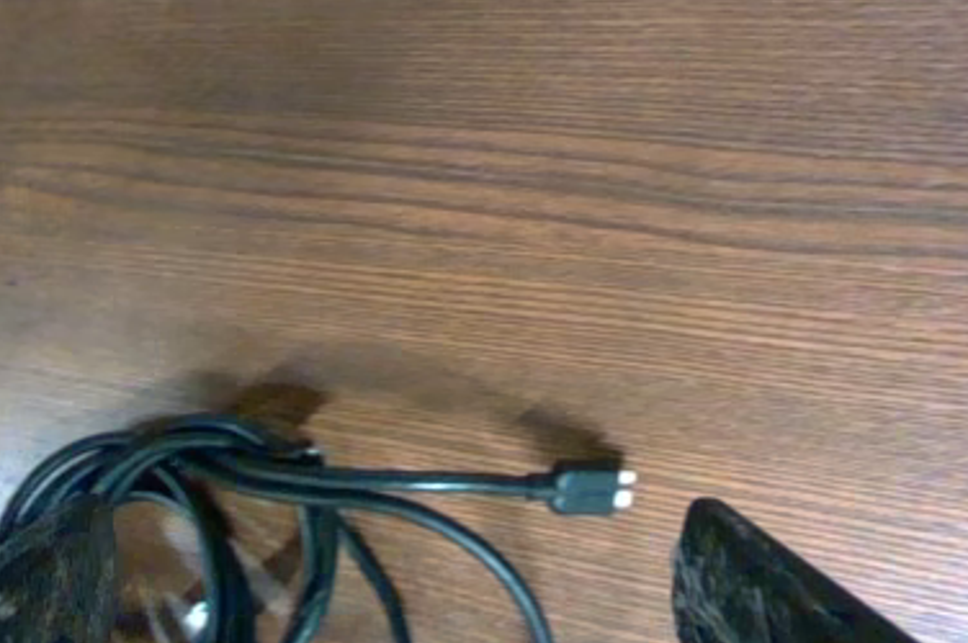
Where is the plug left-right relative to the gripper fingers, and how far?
Right by 0.056 m
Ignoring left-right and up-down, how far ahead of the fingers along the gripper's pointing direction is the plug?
0.119 m
